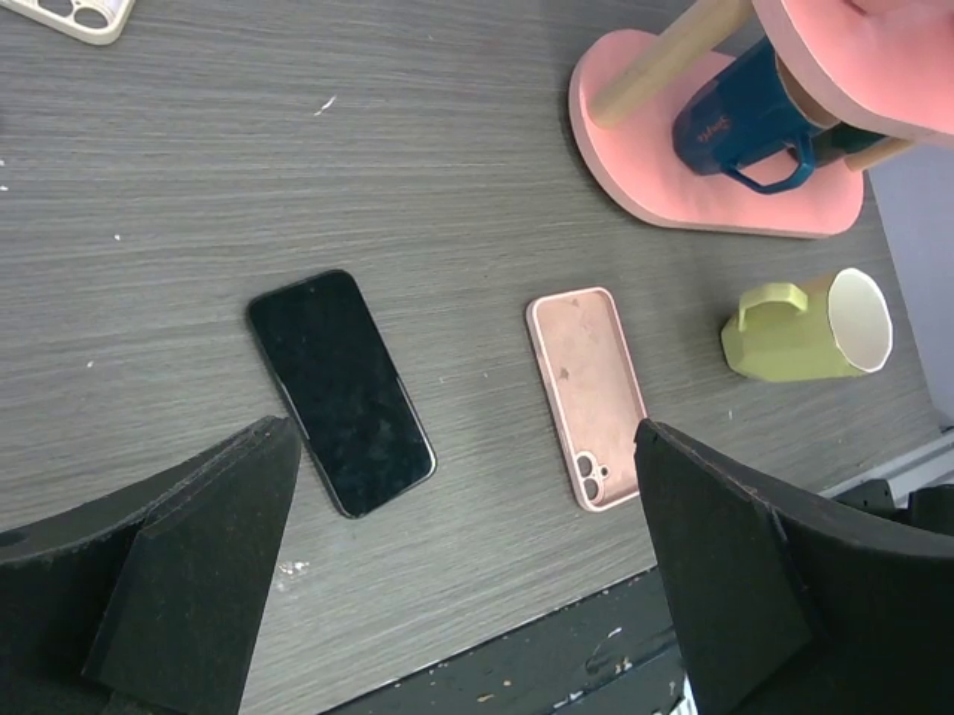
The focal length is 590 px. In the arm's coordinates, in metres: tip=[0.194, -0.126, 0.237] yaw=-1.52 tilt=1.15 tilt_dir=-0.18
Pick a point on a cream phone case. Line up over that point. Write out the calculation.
Cream phone case: at (91, 21)
Spot straight below the gripper: (296, 466)
Error right in the image ≈ -0.132 m
Error up in the image ≈ 0.251 m
Image right, in the arm's axes = (cos(yaw), sin(yaw)) = (cos(-1.52), sin(-1.52)) = (0.051, -0.999)
Image up, in the arm's axes = (-sin(yaw), cos(yaw)) = (0.999, 0.051)
Move = error right × image right + error up × image up = -0.132 × (0.051, -0.999) + 0.251 × (0.999, 0.051) = (0.244, 0.145) m
New position = tip + move = (0.194, -0.126) + (0.244, 0.145) = (0.438, 0.019) m
Length of the move = √(0.244² + 0.145²) = 0.284 m
Lined up to begin with (within 0.02 m)? 0.284 ≥ 0.02, so no
